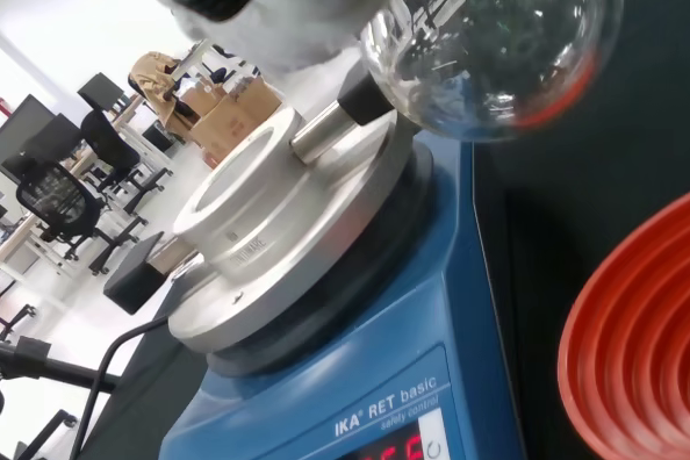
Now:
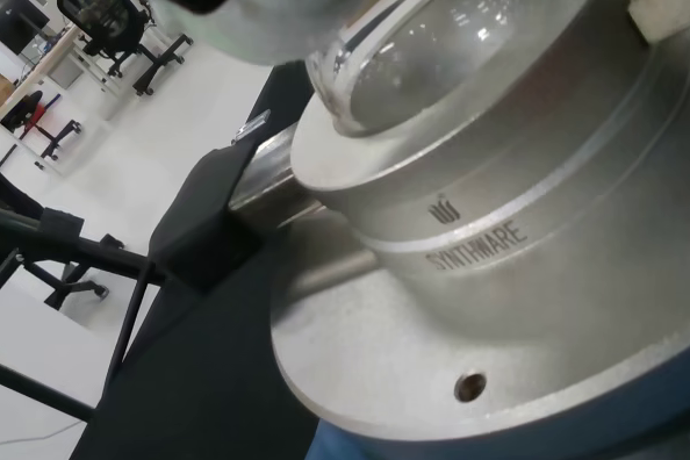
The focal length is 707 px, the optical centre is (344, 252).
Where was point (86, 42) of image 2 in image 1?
[43, 229]
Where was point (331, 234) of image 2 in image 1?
[200, 271]
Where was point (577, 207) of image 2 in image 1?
[283, 228]
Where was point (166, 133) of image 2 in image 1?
hidden
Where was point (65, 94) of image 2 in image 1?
[21, 279]
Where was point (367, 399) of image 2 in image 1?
[203, 320]
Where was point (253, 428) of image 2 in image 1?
hidden
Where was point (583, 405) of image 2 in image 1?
[270, 289]
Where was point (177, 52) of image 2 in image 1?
[132, 233]
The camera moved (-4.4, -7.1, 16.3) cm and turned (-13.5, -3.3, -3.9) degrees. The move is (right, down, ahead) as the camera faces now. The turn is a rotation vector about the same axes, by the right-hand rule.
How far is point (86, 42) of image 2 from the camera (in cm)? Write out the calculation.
In image 1: (43, 229)
Lens distortion: small
With the camera's turn undone = (43, 229) rotated by (13.5, 3.3, 3.9) degrees = (87, 41)
Parallax in x = 87 - 86 = 1 px, too small to triangulate
Estimated depth ≈ 525.3 cm
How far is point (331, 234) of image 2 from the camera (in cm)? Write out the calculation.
In image 1: (200, 271)
Lens distortion: small
With the camera's turn undone = (200, 271) rotated by (13.5, 3.3, 3.9) degrees = (244, 94)
Parallax in y = 94 - 234 = -140 px
Pixels from centre = 94 - 252 = -158 px
Depth = (focal length · move down - pixels from centre · move ahead) / parallax = (707 · (-7.1) - (-158) · 16.3) / (-140) = (-5019.7 - (-2575.4)) / (-140) = -2444.3 / (-140) = 17.5 cm
